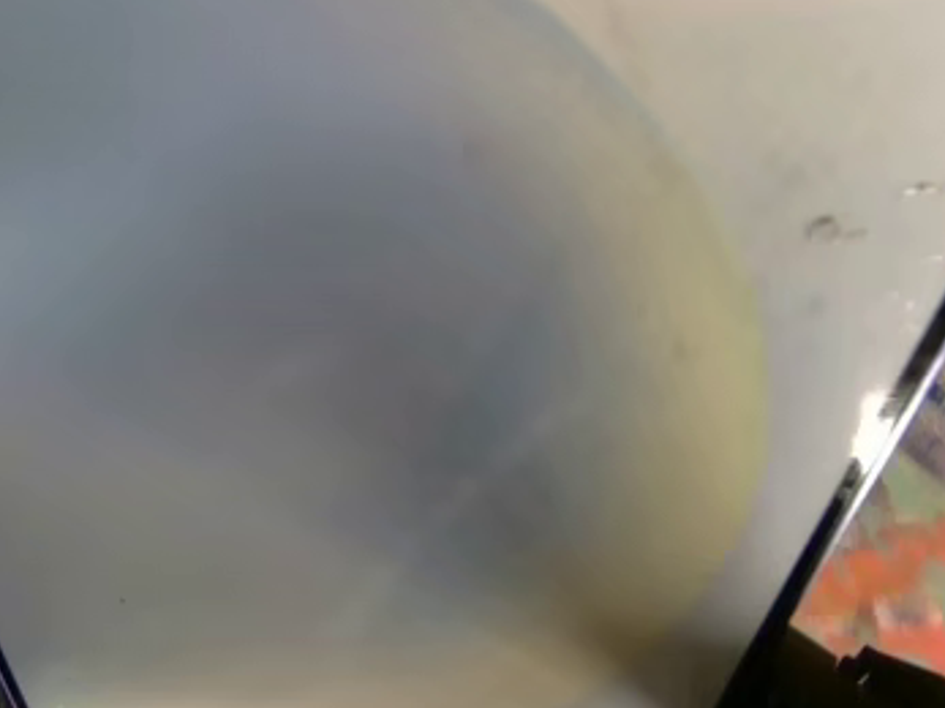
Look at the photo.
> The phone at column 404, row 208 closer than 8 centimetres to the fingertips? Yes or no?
yes
